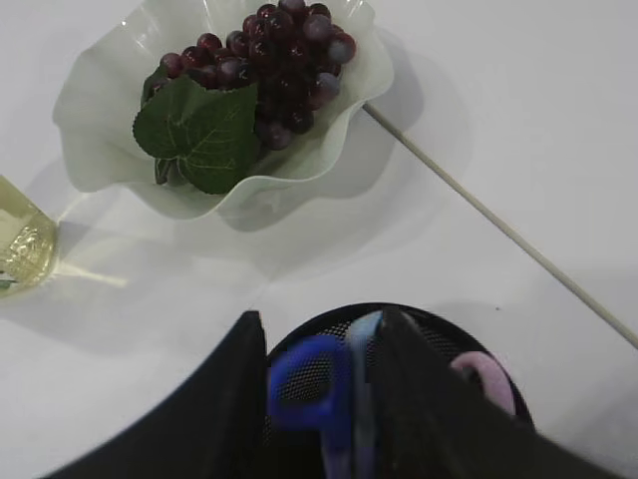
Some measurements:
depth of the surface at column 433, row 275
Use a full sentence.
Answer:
The surface at column 433, row 275 lies at roughly 26.9 cm from the camera.
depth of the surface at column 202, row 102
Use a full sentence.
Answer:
The surface at column 202, row 102 lies at roughly 26.9 cm from the camera.
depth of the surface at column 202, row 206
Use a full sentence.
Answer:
The surface at column 202, row 206 lies at roughly 28.4 cm from the camera.
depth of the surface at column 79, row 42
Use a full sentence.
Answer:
The surface at column 79, row 42 lies at roughly 46.3 cm from the camera.
